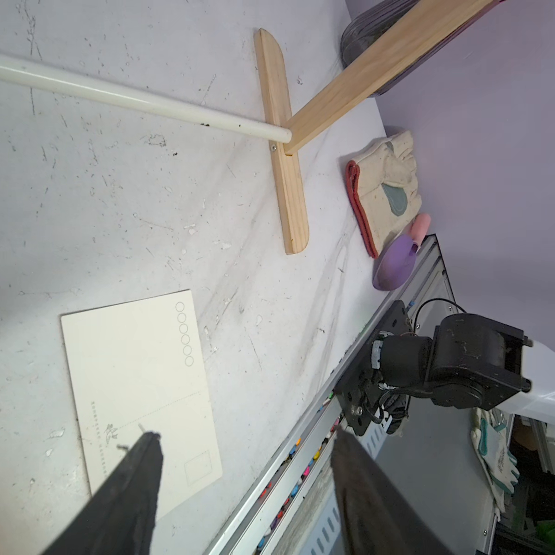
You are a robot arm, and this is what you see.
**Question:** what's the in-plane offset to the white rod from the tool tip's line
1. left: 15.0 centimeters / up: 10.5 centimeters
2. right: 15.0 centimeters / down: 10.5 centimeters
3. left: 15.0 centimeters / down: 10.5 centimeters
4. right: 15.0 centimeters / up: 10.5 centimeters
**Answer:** 1. left: 15.0 centimeters / up: 10.5 centimeters

